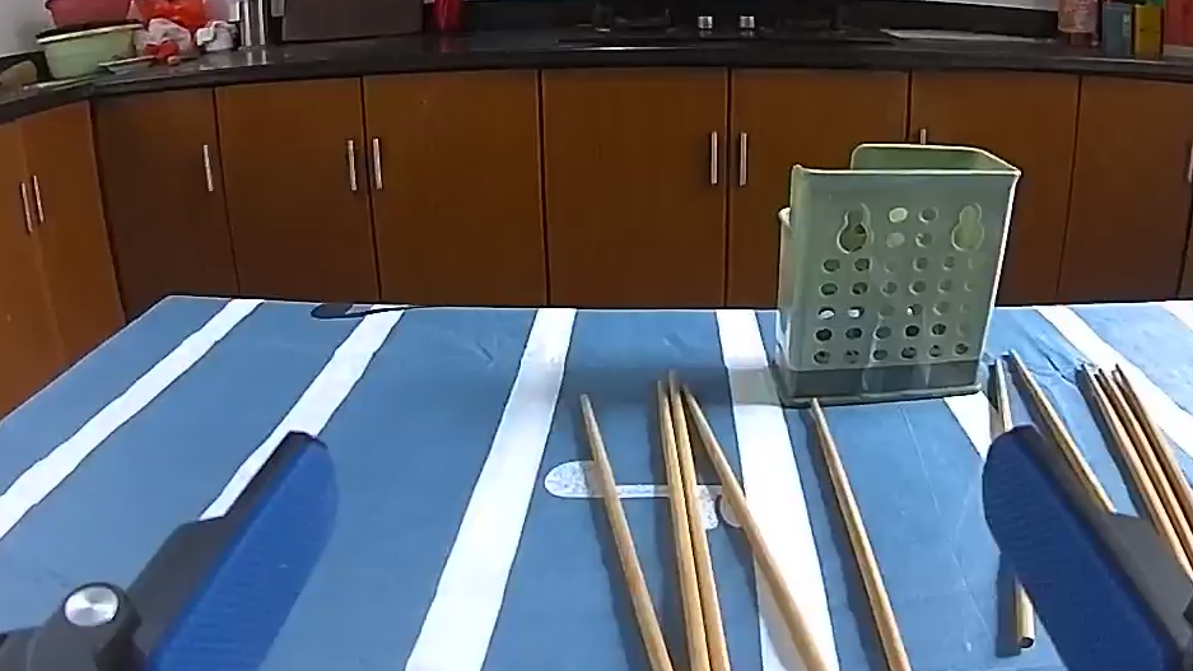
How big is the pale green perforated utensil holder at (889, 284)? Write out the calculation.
Actual span ≈ 15.5 cm
Edges: (888, 400), (902, 143)
Apparent span = sqrt((902 - 888)^2 + (400 - 143)^2) = 257 px
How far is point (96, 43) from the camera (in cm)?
171.6
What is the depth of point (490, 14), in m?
1.993
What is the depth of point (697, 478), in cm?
37.3
